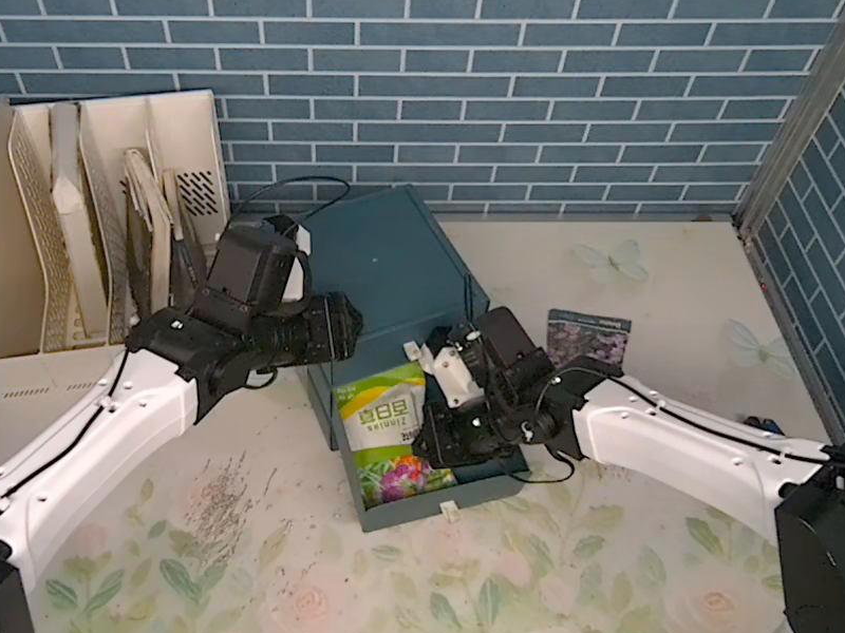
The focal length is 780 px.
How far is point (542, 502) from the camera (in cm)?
94.2
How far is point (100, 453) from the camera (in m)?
0.504
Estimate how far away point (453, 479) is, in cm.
85.5
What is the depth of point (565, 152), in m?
1.177
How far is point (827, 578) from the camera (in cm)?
45.7
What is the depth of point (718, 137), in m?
1.161
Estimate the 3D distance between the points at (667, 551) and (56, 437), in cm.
71.6
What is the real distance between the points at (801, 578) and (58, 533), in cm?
45.7
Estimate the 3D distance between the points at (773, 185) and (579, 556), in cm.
69.2
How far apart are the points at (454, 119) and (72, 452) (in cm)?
79.1
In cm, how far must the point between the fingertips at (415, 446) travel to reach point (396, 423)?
3.4
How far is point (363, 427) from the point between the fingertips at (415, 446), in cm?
6.3
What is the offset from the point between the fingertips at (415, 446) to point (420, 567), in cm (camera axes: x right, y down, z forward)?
0.6, 13.8, 0.1
